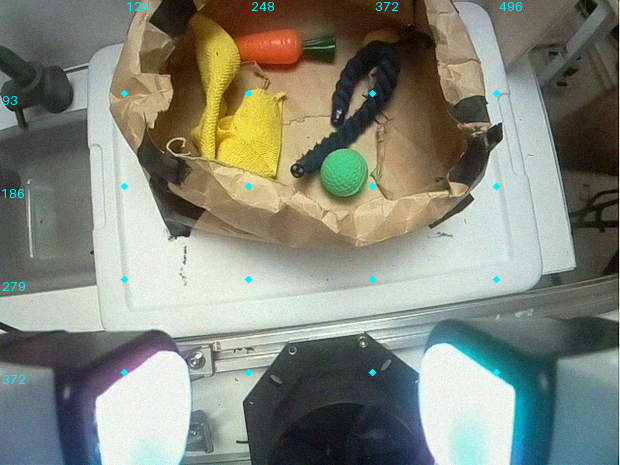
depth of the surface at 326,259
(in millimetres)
roughly 288 mm
